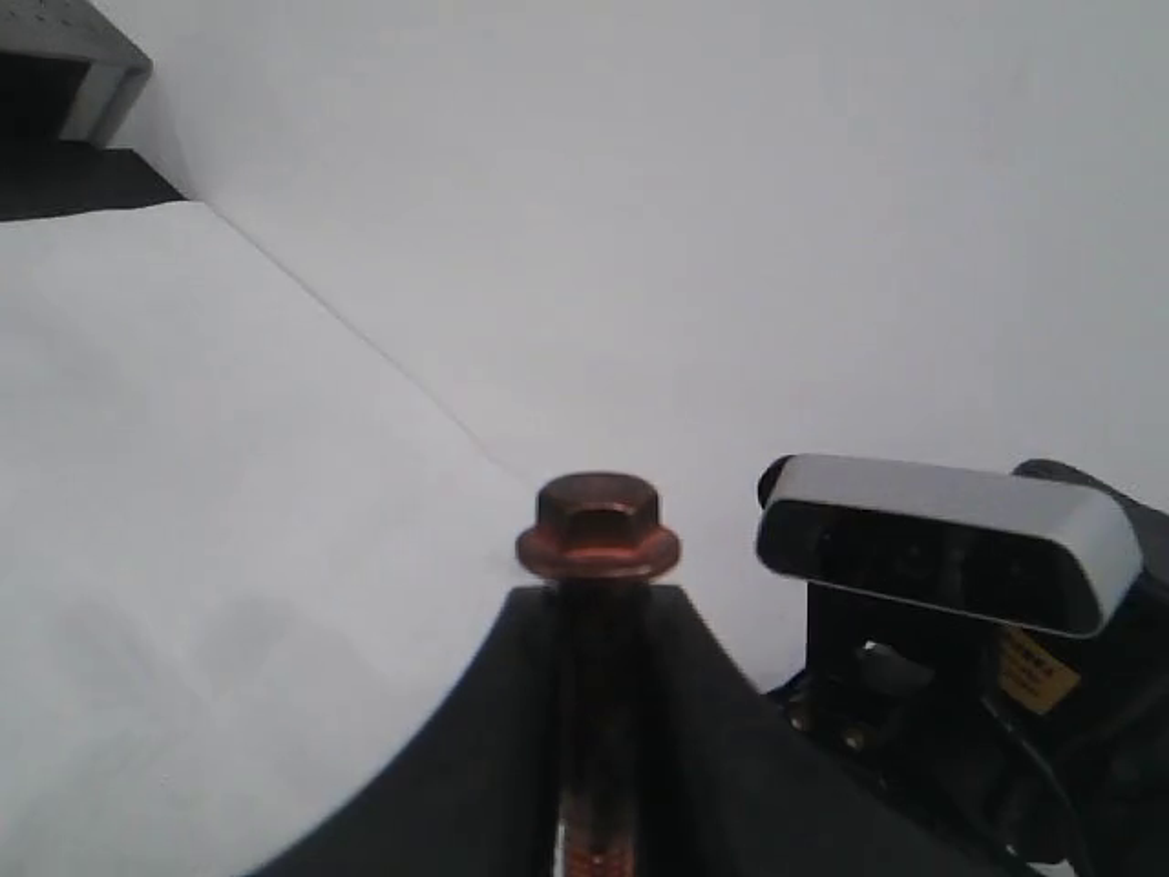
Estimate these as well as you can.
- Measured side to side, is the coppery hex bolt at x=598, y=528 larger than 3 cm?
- no
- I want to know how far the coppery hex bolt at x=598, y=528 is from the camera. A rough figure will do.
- Around 10 cm.
